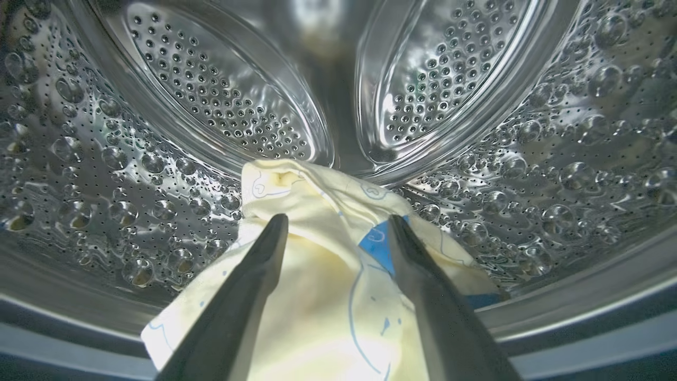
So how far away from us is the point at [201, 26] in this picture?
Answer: 278mm
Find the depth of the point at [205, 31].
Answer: 282mm
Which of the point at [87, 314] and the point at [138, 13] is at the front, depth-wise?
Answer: The point at [87, 314]
